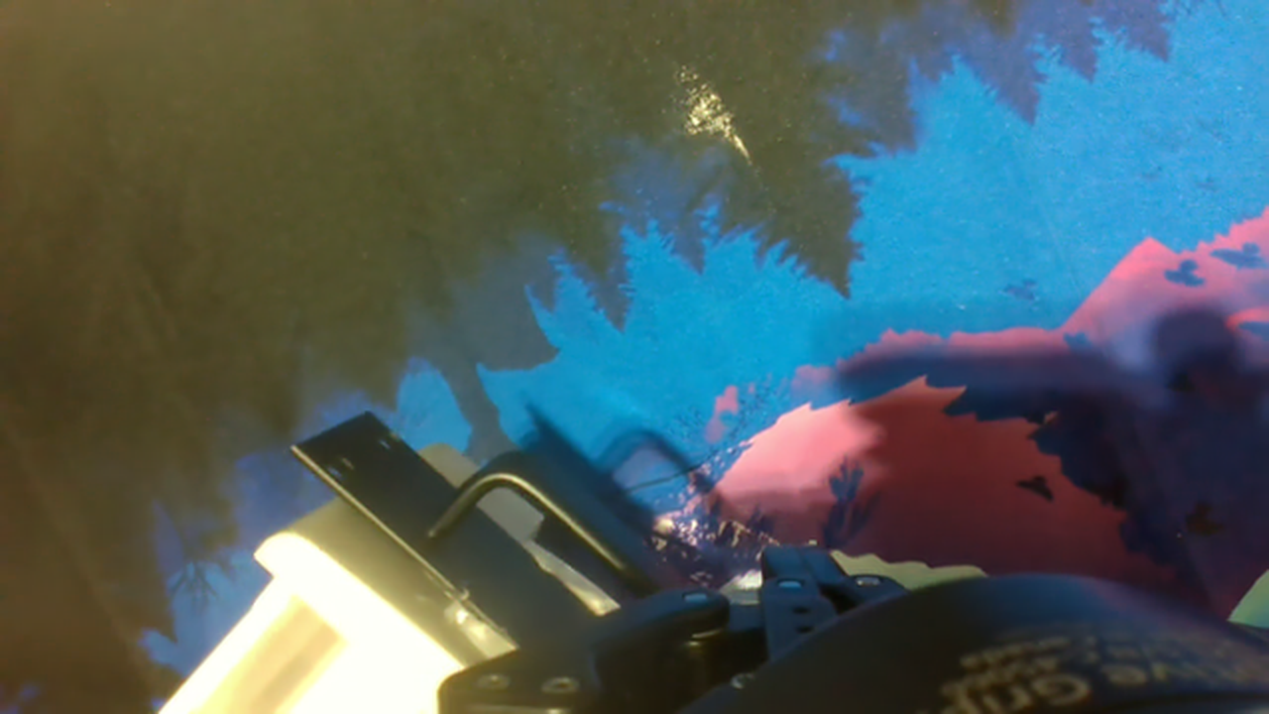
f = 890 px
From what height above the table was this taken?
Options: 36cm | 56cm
36cm
